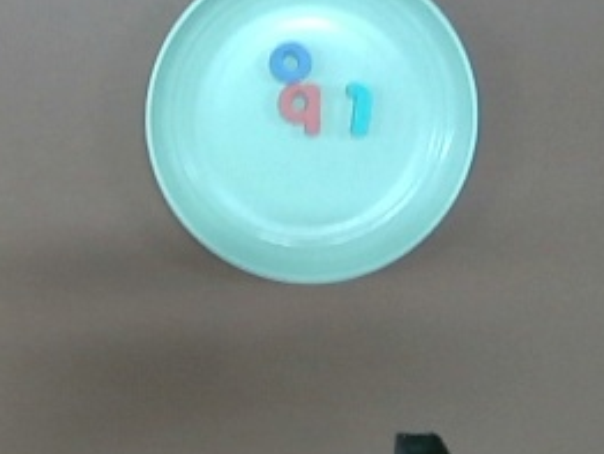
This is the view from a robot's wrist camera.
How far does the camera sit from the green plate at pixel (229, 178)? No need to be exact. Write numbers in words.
five hundred forty-nine millimetres
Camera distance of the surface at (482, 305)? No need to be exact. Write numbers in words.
five hundred ninety-one millimetres
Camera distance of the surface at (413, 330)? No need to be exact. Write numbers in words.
five hundred ninety millimetres
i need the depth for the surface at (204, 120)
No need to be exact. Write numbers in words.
five hundred forty-one millimetres
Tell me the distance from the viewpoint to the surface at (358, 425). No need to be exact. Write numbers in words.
six hundred millimetres
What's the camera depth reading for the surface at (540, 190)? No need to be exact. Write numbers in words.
five hundred seventy-eight millimetres
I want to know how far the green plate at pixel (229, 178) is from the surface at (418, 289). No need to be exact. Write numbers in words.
one hundred thirty-nine millimetres
